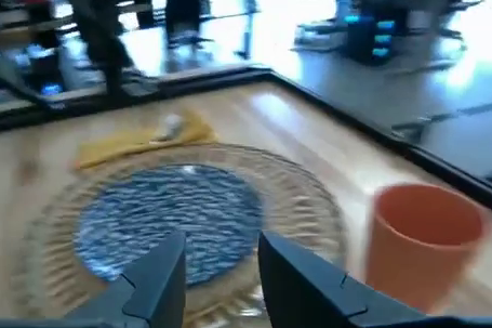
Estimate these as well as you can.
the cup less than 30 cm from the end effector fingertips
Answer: yep
